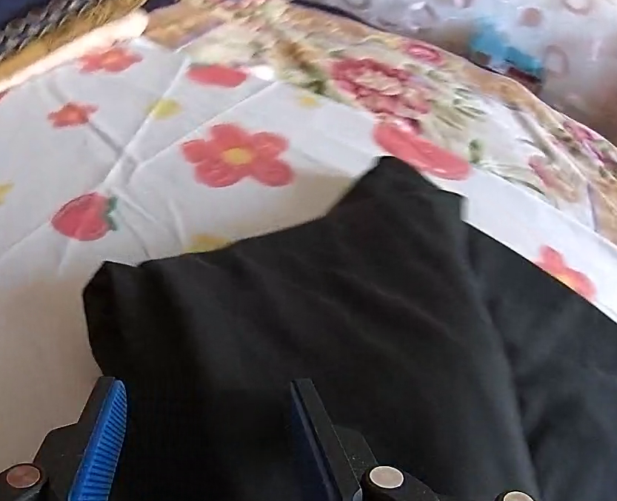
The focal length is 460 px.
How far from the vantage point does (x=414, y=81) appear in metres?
0.939

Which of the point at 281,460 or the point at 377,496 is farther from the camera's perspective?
the point at 281,460

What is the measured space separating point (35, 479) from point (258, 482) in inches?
2.53

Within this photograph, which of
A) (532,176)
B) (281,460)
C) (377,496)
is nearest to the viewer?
(377,496)

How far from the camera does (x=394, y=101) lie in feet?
2.760

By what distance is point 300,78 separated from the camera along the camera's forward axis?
0.817 m

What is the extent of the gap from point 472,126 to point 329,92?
298mm

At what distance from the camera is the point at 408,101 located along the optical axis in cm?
85.2

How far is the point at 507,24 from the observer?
1.595 meters

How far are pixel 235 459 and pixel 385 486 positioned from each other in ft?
0.180

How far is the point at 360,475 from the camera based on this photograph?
0.256 feet

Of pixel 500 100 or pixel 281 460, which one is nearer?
pixel 281 460

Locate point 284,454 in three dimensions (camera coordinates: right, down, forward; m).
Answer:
(-0.005, 0.056, 0.117)

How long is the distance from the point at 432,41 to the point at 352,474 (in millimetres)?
2015

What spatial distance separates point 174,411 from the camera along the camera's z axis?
123 mm

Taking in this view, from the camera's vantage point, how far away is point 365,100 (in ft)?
2.652

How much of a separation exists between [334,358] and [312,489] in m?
0.062

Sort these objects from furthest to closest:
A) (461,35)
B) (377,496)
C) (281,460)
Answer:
(461,35) → (281,460) → (377,496)

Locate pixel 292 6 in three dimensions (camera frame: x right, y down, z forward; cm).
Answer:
(-1.5, -68.9, 116.4)

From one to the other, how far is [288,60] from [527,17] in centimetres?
130.7

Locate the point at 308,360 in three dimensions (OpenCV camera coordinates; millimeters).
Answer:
(1, 34, 140)

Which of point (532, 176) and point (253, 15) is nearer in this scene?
point (532, 176)

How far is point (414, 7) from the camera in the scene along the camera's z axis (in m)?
1.713
